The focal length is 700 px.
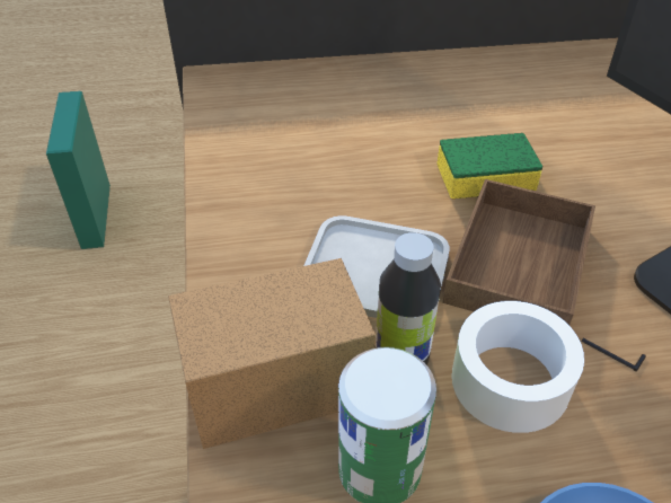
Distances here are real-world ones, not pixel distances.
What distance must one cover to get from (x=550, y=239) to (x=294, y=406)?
1.129ft

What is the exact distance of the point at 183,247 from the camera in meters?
2.011

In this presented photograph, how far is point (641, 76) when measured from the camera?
0.691 metres

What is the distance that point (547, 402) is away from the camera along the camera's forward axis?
1.802ft

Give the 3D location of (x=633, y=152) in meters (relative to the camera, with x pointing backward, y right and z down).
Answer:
(-0.856, 0.368, -0.122)

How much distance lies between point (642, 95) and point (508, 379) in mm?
323

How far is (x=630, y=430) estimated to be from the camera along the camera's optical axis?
22.82 inches

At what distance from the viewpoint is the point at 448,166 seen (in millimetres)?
789

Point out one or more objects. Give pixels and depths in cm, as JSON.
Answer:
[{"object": "can", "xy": [383, 425], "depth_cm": 44.9}, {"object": "sponge", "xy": [487, 162], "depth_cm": 78.2}, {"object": "box", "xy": [268, 349], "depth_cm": 52.4}]

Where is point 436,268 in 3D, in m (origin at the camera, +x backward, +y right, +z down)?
(-0.711, 0.103, 0.018)

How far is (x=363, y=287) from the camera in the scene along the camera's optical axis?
27.28 inches

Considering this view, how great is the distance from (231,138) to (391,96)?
224mm

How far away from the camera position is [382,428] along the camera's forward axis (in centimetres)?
44.9

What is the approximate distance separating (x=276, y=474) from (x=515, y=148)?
461mm

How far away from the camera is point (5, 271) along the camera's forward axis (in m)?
1.946
